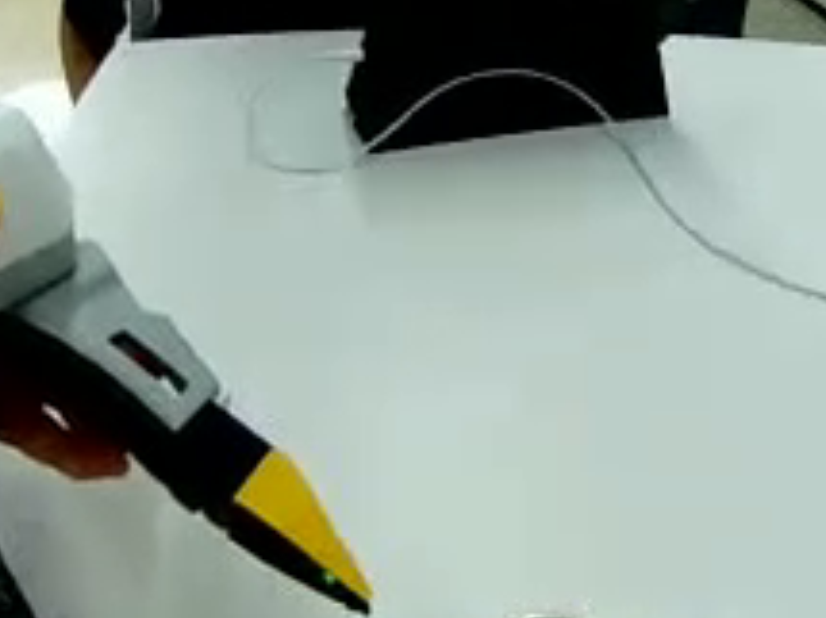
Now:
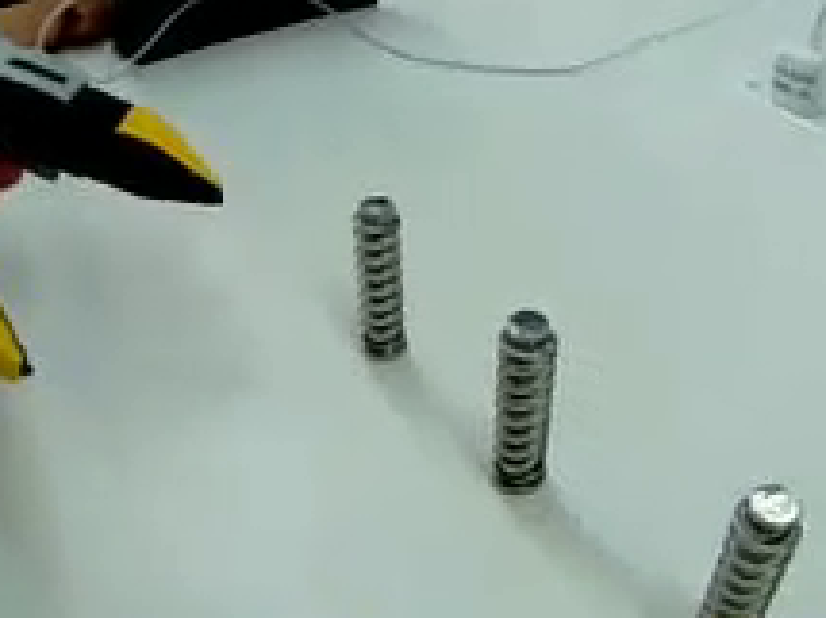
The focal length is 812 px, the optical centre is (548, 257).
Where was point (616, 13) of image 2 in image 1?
out of view
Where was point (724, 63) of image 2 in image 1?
out of view
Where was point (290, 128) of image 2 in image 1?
[522, 339]
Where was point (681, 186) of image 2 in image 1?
out of view
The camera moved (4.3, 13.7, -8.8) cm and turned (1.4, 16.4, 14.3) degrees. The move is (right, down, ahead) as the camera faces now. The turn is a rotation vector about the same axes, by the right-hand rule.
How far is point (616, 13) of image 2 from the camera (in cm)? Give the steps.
Same point in image 1: out of view, so can't triangulate
Depth by eye ≈ 69.7 cm
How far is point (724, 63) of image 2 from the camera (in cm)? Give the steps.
Same point in image 1: out of view, so can't triangulate
Depth by eye ≈ 59.5 cm
